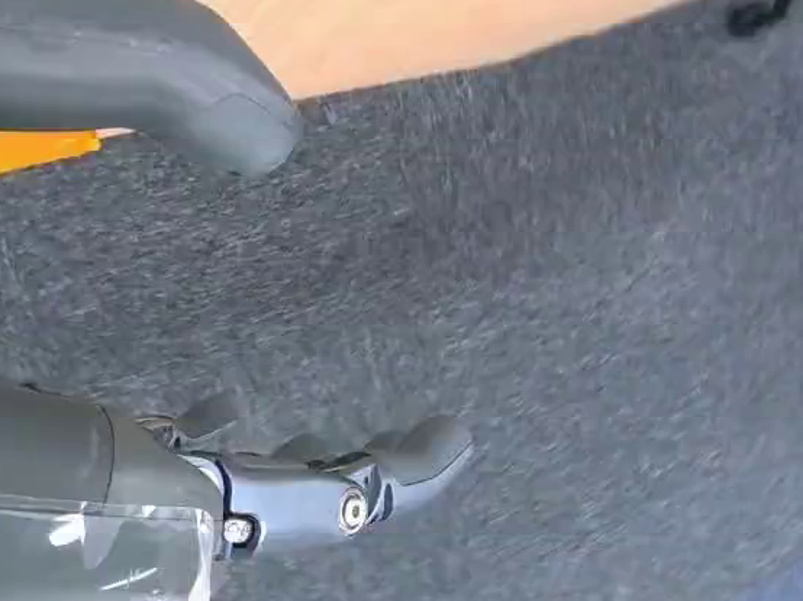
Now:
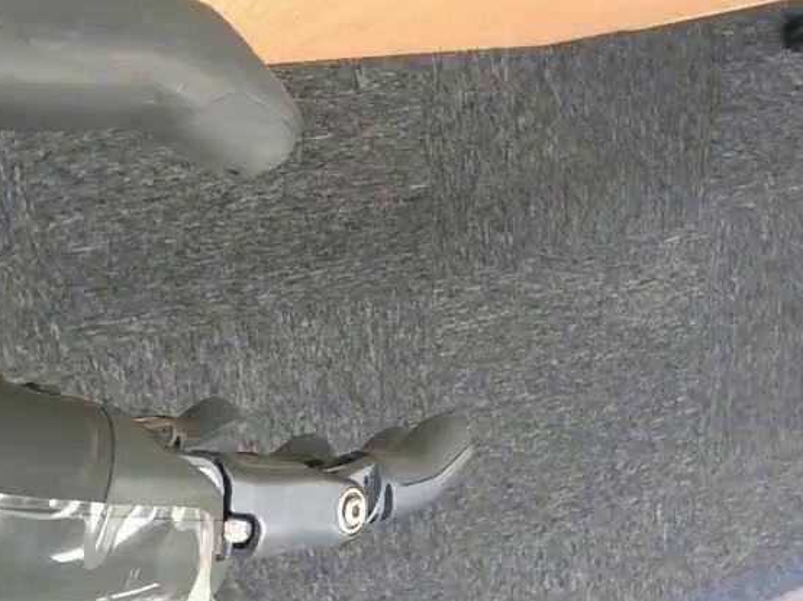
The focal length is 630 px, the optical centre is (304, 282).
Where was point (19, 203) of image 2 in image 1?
[8, 275]
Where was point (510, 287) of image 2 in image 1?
[506, 300]
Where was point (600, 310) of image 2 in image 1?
[599, 312]
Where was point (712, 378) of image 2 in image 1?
[722, 367]
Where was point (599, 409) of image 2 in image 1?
[614, 413]
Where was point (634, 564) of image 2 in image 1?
[677, 569]
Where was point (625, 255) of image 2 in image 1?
[614, 255]
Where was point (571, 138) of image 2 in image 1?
[543, 147]
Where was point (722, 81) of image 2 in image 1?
[680, 76]
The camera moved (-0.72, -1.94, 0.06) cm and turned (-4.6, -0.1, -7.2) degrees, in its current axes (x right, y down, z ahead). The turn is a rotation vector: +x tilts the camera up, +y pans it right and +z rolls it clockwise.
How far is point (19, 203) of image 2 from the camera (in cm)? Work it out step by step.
Same point in image 1: (8, 275)
Lens distortion: small
Without the rotation = (8, 275) rotated by (4.6, 0.1, 7.2) degrees = (14, 187)
Disparity in y = 187 - 203 = -16 px
Pixels from centre = 187 - 282 = -95 px
Depth = (focal length × move down - pixels from centre × move ahead) / disparity = (630 × (-1.94) - (-95) × 0.06) / (-16) = (-1222.2 - (-5.7)) / (-16) = -1216.5 / (-16) = 76.0 cm
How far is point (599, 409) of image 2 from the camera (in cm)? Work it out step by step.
Same point in image 1: (614, 413)
Lens distortion: small
Without the rotation = (614, 413) rotated by (4.6, 0.1, 7.2) degrees = (595, 398)
Disparity in y = 398 - 409 = -11 px
Pixels from centre = 398 - 282 = 116 px
Depth = (focal length × move down - pixels from centre × move ahead) / disparity = (630 × (-1.94) - 116 × 0.06) / (-11) = (-1222.2 - 6.96) / (-11) = -1229.16 / (-11) = 111.7 cm
